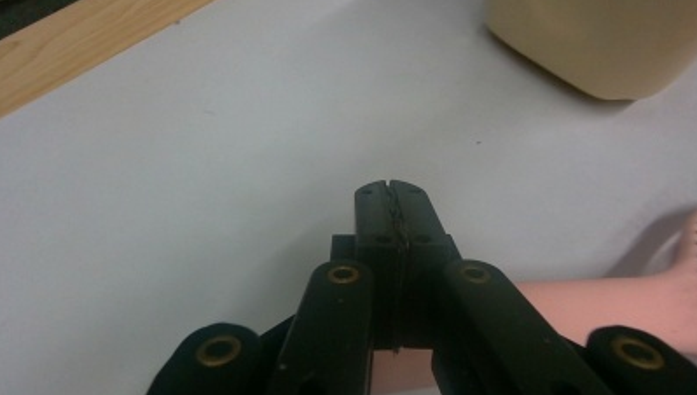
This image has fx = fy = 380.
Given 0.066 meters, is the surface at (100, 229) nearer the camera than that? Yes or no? no
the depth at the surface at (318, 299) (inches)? 3 inches
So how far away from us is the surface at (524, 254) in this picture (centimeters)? 13 centimeters
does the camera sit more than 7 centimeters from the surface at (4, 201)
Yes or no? yes
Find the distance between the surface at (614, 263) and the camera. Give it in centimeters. 13 centimeters
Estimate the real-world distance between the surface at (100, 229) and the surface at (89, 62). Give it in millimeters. 131 millimeters
